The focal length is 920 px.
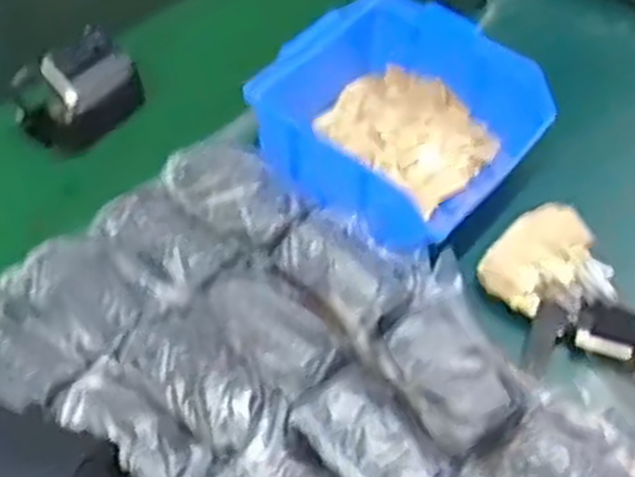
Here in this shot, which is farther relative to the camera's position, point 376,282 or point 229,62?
point 229,62

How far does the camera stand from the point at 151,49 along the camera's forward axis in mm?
661

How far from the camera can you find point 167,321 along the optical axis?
432 millimetres

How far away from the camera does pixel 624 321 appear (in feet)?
1.535

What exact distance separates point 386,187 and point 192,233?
0.100m

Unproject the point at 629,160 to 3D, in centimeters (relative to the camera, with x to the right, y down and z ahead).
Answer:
(22.2, -5.5, 63.6)

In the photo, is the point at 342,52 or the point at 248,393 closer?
the point at 248,393

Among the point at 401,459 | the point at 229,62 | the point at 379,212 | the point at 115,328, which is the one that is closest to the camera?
the point at 401,459

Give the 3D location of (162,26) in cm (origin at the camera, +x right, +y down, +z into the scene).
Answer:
(-11.0, -15.2, 65.9)

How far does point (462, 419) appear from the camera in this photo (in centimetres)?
40.3

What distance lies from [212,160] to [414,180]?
119 millimetres

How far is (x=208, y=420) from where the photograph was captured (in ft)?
1.309

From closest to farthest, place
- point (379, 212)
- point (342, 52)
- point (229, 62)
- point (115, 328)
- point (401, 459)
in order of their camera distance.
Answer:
point (401, 459), point (115, 328), point (379, 212), point (342, 52), point (229, 62)

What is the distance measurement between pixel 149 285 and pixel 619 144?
1.216 feet

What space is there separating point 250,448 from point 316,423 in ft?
0.096

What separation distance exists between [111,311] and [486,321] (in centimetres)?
18.8

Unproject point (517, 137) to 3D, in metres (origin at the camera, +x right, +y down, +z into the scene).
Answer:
(0.119, -0.060, 0.536)

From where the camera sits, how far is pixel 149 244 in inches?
18.08

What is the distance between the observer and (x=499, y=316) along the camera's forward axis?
1.581ft

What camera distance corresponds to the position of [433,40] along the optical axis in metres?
0.549

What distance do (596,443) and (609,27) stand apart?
37.0 cm

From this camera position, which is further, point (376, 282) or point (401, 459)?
point (376, 282)

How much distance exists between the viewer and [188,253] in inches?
17.95
